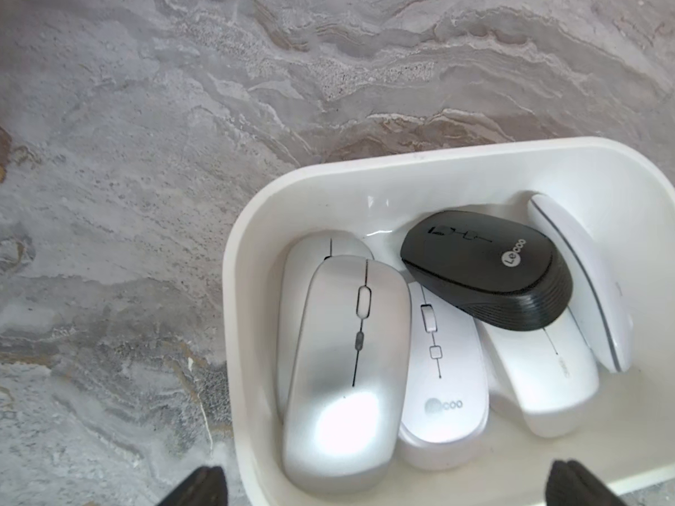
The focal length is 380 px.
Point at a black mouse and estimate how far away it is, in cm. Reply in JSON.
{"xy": [486, 268], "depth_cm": 19.9}
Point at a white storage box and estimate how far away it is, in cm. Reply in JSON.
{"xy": [442, 158], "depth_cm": 19.8}
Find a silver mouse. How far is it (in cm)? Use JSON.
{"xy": [345, 362], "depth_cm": 18.9}
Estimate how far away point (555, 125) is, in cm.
28.5
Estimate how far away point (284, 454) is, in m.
0.182
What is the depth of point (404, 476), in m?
0.202
